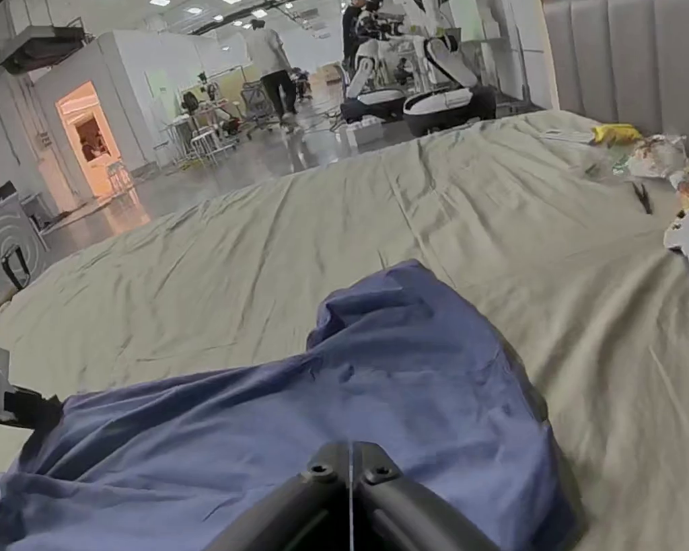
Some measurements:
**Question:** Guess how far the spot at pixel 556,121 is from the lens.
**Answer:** 90.1 cm

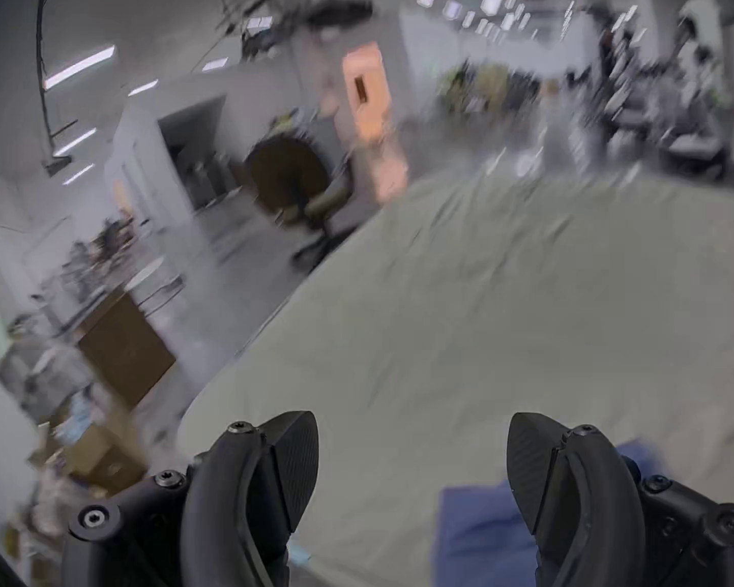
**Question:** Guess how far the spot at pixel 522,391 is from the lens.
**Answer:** 31.4 cm

